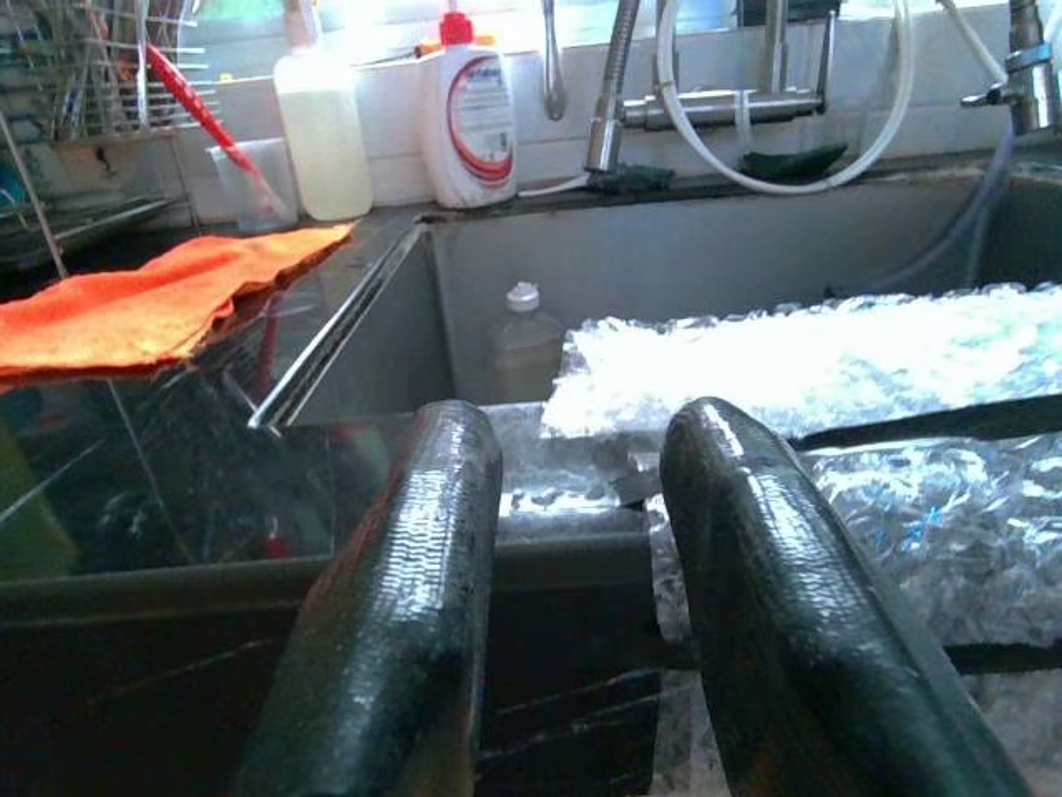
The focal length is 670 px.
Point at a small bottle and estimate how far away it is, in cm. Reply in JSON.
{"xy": [467, 123], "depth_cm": 57.6}
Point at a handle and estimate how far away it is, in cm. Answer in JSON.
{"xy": [555, 73], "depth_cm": 61.4}
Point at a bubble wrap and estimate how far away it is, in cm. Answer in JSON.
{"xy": [868, 357], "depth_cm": 18.7}
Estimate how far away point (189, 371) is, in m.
0.302
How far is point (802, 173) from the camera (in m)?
0.595
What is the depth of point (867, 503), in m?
0.149
